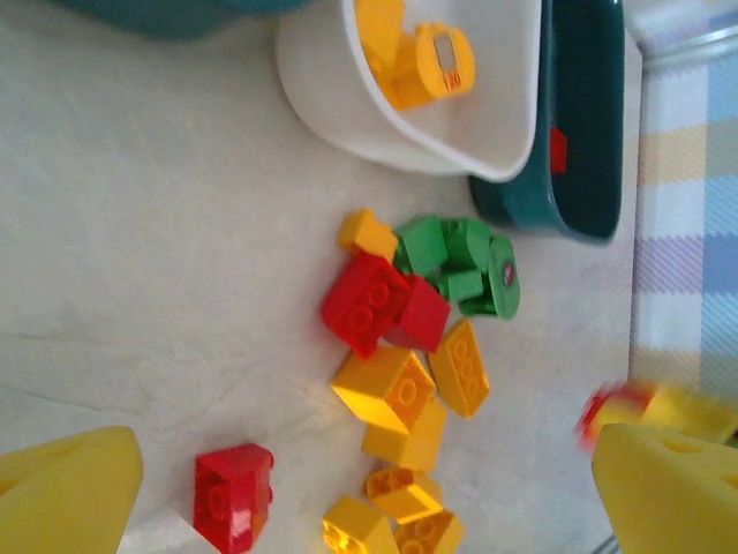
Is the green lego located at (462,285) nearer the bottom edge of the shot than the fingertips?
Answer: No
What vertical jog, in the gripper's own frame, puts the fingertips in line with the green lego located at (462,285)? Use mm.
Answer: Down by 58 millimeters
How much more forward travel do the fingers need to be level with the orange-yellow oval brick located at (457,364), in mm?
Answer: 179 millimeters
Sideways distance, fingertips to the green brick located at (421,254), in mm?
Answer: Right by 36 millimeters
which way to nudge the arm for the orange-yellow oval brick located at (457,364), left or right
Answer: Right
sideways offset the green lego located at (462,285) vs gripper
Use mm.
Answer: Right by 63 millimeters
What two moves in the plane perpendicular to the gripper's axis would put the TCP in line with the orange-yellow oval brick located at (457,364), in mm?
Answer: Right by 63 millimeters, down by 112 millimeters
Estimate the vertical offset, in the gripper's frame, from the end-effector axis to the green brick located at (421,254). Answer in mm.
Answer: Down by 38 millimeters
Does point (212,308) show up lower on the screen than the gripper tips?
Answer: No
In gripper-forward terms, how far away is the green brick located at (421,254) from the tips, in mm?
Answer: 192 millimeters
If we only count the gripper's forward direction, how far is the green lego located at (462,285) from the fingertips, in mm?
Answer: 188 millimeters
